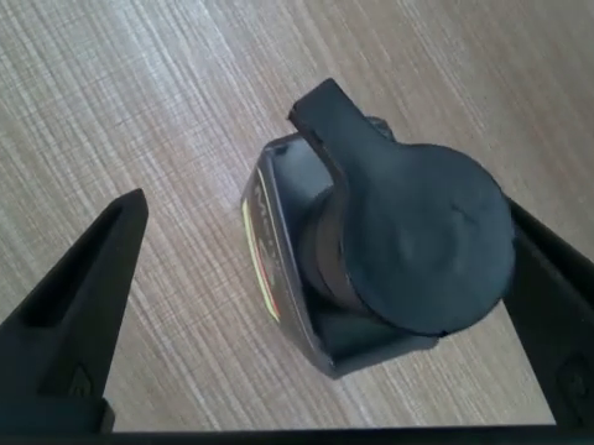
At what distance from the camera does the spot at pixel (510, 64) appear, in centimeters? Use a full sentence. The estimated depth of the spot at pixel (510, 64) from the camera is 23.6 centimeters.
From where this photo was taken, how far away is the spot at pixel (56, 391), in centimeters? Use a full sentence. From the viewpoint of this photo, the spot at pixel (56, 391) is 6.6 centimeters away.
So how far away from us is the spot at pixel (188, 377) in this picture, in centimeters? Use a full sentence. The distance from the camera to the spot at pixel (188, 377) is 18.8 centimeters.
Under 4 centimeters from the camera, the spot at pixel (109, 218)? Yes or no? No
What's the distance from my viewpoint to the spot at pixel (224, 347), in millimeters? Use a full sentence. Along the camera's viewing axis, the spot at pixel (224, 347) is 192 millimeters out.
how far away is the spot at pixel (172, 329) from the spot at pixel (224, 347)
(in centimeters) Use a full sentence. A string stretched from the spot at pixel (224, 347) to the spot at pixel (172, 329) would measure 2.6 centimeters.
